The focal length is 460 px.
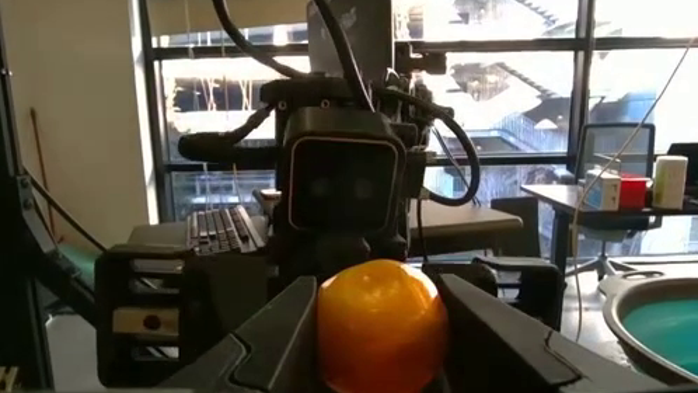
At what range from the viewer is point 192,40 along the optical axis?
3202mm

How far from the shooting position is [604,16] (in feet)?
10.522

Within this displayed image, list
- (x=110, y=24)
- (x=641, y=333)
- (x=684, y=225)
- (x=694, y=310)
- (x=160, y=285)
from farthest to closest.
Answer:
(x=684, y=225)
(x=110, y=24)
(x=694, y=310)
(x=641, y=333)
(x=160, y=285)

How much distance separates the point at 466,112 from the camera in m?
3.392

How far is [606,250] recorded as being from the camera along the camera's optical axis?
3.253 m

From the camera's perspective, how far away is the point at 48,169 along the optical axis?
3.138 meters

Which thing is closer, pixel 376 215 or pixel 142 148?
pixel 376 215

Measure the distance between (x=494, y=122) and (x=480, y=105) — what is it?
0.535 ft

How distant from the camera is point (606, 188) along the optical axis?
6.562 feet

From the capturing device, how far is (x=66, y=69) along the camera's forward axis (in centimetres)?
302.9

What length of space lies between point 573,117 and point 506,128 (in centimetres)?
47.9

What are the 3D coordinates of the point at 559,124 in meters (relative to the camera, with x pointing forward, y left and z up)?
(3.368, -1.547, 0.529)

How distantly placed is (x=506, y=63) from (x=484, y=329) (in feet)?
11.699

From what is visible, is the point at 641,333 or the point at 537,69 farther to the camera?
the point at 537,69

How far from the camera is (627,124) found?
3.195 m

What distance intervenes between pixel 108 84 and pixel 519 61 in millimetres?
2883

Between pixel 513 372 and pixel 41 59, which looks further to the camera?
pixel 41 59

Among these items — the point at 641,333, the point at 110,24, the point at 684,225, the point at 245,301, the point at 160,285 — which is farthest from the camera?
the point at 684,225

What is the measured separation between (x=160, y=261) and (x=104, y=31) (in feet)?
11.194

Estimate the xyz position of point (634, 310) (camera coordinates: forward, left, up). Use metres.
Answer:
(0.314, -0.198, -0.080)

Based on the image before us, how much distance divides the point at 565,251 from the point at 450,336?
2472 millimetres

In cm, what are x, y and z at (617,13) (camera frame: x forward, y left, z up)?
(320.1, -186.1, 126.9)

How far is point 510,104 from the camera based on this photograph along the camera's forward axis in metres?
3.367
